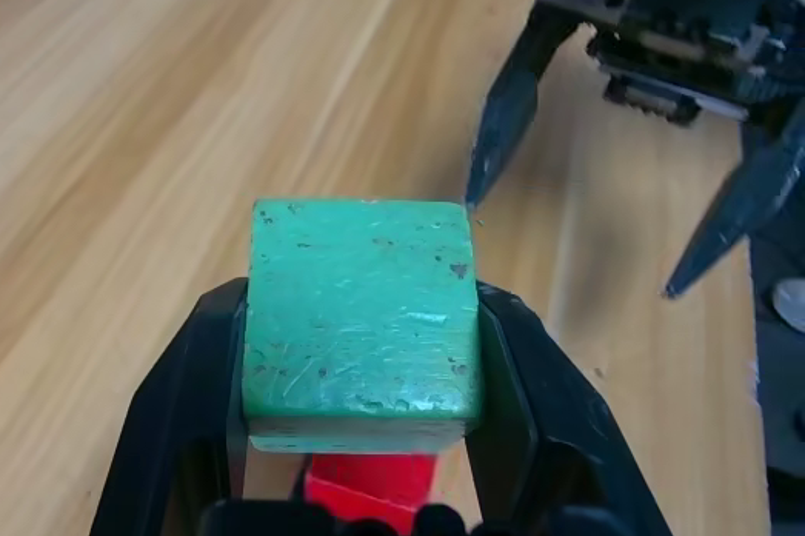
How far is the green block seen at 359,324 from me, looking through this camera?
Approximately 10.2 cm

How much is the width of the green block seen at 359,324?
Approximately 3.9 cm

